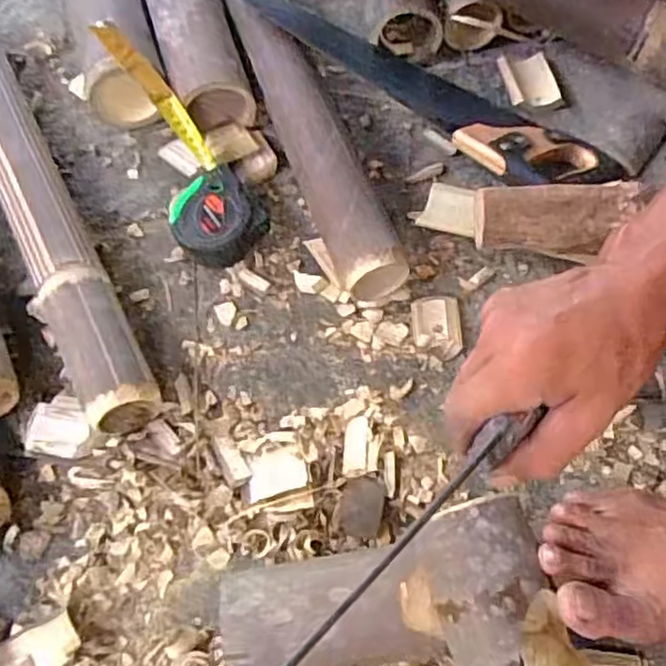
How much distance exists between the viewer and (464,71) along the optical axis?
29.16 inches

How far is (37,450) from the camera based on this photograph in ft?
1.89

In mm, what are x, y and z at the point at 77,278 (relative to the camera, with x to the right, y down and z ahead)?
(-210, -46, 585)

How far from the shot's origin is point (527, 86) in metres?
0.71

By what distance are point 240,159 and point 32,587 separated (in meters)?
0.42

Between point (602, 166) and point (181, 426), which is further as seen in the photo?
point (602, 166)

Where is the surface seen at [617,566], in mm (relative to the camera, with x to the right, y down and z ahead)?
(181, 148, 411)

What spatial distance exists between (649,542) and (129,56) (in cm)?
60.7

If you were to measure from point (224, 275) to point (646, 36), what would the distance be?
455mm

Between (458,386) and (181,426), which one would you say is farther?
(181,426)

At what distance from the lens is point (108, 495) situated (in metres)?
0.55

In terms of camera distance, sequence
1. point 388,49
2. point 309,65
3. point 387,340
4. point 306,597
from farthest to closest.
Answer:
point 388,49, point 309,65, point 387,340, point 306,597

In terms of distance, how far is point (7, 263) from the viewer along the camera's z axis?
669 mm

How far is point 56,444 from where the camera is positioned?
0.57 m

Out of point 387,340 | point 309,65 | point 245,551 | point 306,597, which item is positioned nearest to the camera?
point 306,597

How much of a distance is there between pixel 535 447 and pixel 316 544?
0.25 m

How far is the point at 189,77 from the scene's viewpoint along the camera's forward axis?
0.66 meters

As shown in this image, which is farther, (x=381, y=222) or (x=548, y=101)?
(x=548, y=101)

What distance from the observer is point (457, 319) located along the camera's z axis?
594 millimetres

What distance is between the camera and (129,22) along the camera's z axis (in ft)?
2.31

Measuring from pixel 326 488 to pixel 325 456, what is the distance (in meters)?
0.03

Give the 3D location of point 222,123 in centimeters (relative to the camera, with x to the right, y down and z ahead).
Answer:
(-11.1, -21.7, 70.8)

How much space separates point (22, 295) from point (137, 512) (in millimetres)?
239
